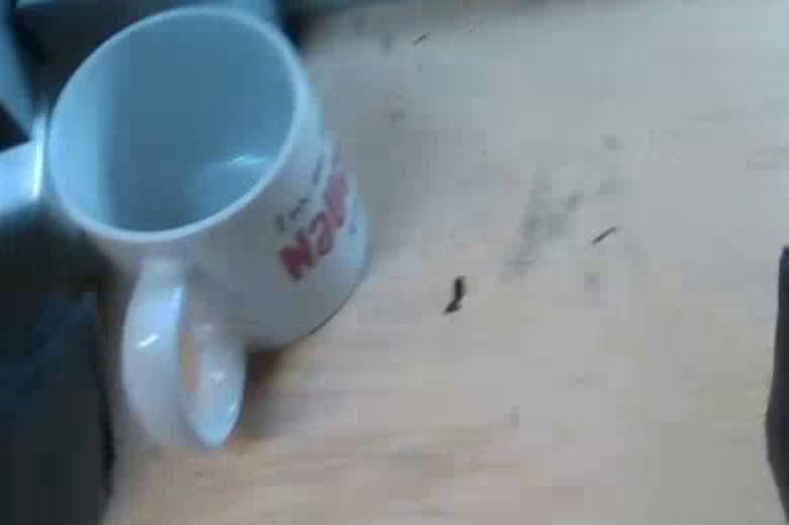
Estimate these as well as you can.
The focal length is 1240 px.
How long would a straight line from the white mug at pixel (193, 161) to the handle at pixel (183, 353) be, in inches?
3.2 in
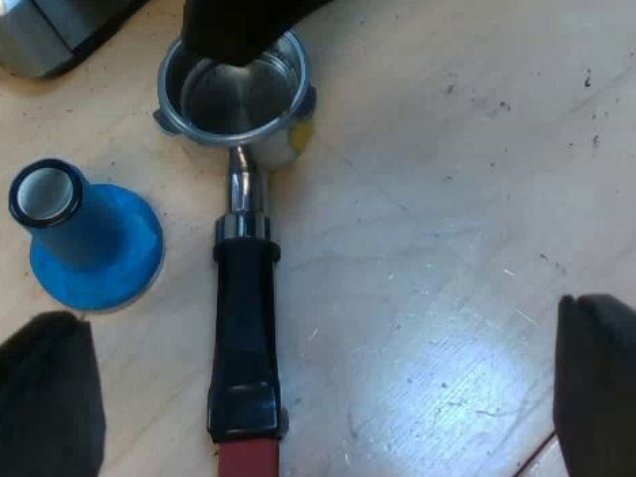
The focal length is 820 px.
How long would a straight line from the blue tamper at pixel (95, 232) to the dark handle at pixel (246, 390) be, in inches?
3.0 in
